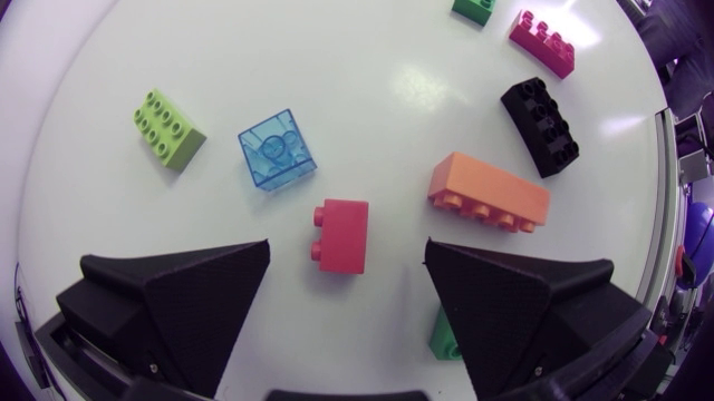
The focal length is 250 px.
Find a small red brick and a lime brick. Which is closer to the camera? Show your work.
Small red brick: at (340, 235), depth ≈ 10.5 cm
Lime brick: at (169, 129), depth ≈ 13.2 cm
Depths: 10.5 < 13.2
Answer: small red brick
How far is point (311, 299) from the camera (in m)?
0.13
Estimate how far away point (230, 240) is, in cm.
13.7
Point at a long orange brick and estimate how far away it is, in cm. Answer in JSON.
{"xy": [490, 193], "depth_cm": 10.4}
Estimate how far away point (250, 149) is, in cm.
12.2
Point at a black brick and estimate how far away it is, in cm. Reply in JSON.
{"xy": [541, 110], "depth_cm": 12.3}
